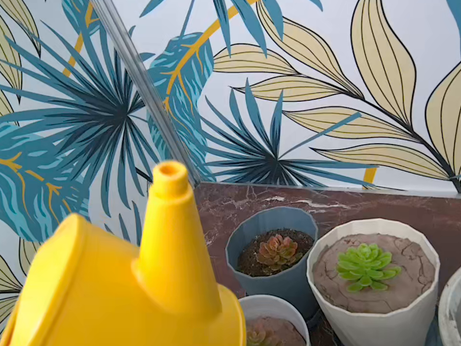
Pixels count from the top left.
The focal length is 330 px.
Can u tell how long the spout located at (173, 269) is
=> Probably 6.6 centimeters.
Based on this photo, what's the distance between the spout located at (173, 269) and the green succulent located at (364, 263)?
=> Somewhere around 28.7 centimeters.
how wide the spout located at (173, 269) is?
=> Just about 3.2 centimeters.
